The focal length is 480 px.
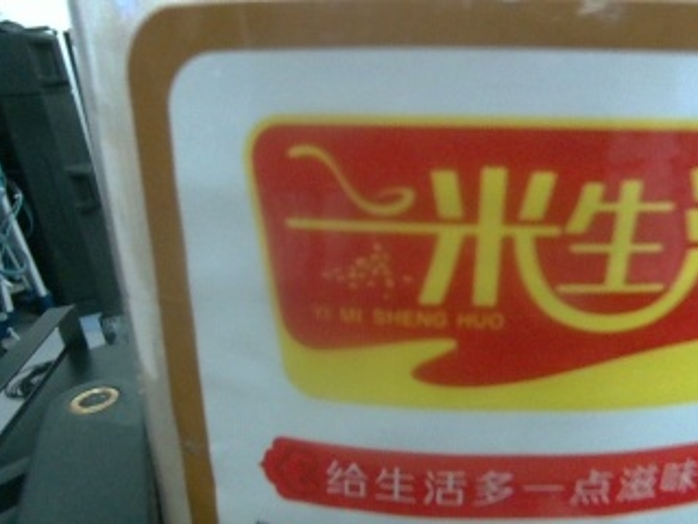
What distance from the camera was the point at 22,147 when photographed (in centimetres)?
196.0

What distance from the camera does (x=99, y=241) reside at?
2211 mm

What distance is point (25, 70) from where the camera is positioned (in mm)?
1896

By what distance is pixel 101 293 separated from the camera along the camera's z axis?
7.354 ft

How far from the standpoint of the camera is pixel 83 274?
2184mm

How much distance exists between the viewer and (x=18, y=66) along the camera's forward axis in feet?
6.181

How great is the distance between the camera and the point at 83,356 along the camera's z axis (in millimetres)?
340

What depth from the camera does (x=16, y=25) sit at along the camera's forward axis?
1.877 meters

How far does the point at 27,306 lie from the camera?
2.122m
